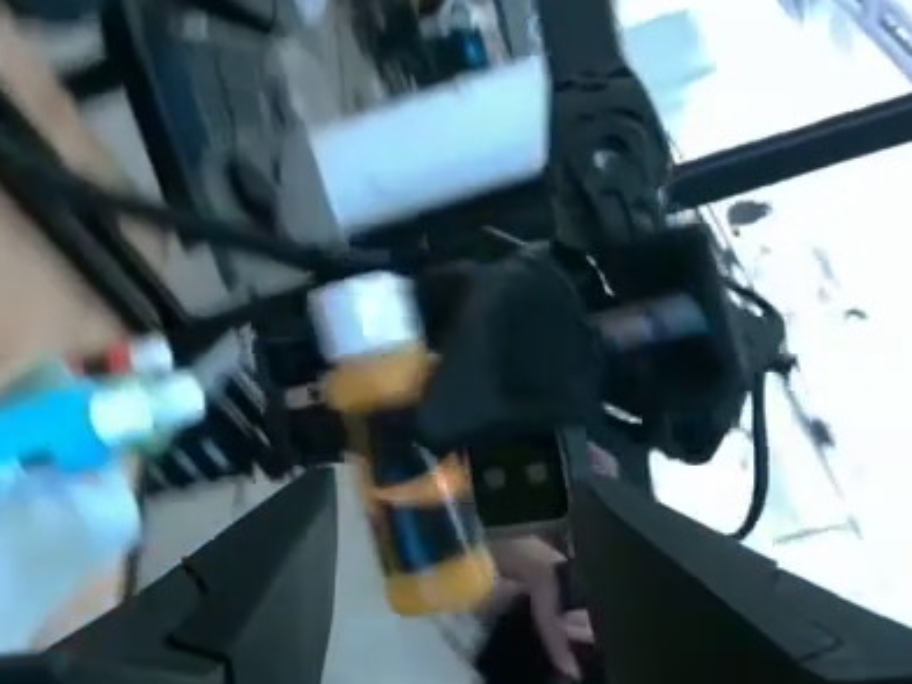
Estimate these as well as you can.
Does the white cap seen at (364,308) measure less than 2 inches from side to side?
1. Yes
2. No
1. Yes

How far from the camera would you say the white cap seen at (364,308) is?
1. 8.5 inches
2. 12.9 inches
1. 8.5 inches

